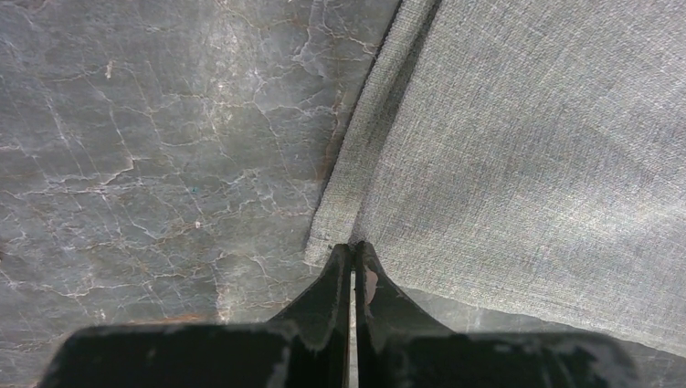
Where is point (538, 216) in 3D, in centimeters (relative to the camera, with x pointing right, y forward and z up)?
(9.4, 18.6, -1.1)

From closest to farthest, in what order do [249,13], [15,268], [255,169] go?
1. [249,13]
2. [255,169]
3. [15,268]

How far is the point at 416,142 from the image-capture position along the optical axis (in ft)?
0.54

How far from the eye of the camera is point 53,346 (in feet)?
0.73

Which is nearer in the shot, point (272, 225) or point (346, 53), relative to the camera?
point (346, 53)

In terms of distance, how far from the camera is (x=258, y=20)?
14.0 centimetres

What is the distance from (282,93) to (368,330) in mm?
107

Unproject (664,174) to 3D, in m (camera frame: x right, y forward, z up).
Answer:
(0.151, 0.177, 0.009)

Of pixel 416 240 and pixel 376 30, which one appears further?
pixel 416 240

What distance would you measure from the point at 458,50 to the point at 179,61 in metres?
0.10

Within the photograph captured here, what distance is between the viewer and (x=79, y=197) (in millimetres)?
174

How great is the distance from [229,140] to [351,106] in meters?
0.05

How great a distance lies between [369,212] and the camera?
18.2cm

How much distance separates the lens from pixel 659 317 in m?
0.23

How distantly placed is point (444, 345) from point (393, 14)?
13.3cm

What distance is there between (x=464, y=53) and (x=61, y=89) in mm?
150

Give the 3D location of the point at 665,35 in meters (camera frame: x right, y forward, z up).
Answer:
(0.124, 0.147, 0.061)

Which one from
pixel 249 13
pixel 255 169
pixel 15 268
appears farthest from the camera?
pixel 15 268

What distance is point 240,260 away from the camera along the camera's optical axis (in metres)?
0.20

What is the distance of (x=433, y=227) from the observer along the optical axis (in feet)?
0.61

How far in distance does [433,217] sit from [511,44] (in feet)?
0.26

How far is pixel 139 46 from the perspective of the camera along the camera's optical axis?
0.14m

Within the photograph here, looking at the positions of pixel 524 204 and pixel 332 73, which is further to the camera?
pixel 524 204
